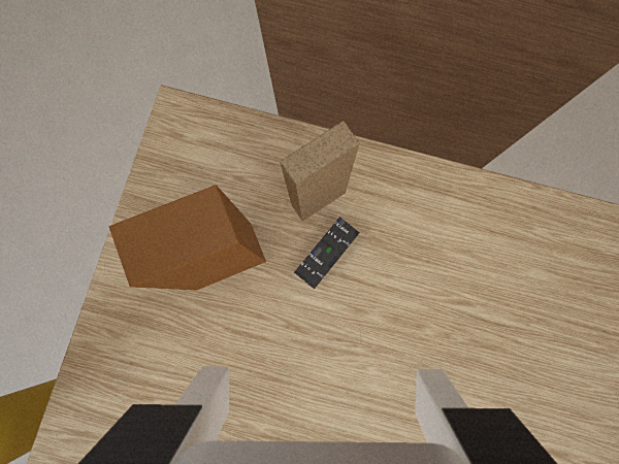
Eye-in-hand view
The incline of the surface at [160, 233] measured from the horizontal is 0°.
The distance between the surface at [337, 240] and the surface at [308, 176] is 6.4 in.
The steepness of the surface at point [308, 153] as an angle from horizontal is 0°.
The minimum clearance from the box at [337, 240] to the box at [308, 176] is 0.9 in.
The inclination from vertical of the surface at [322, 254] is 90°.
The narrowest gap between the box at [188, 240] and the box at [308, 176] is 2.2 in.
